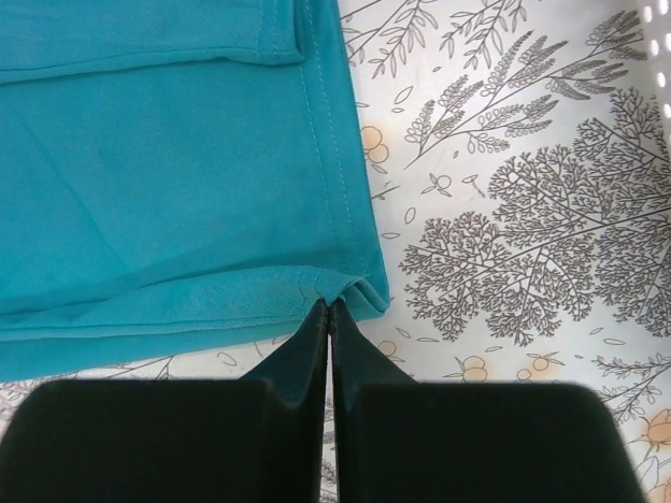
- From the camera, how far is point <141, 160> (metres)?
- approximately 0.192 m
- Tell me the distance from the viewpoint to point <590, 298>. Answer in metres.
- approximately 0.185 m
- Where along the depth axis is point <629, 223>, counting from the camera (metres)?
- approximately 0.175 m
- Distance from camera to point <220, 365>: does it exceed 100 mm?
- yes
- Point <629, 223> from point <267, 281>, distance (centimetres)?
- approximately 15.7 cm
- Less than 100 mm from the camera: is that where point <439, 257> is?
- no
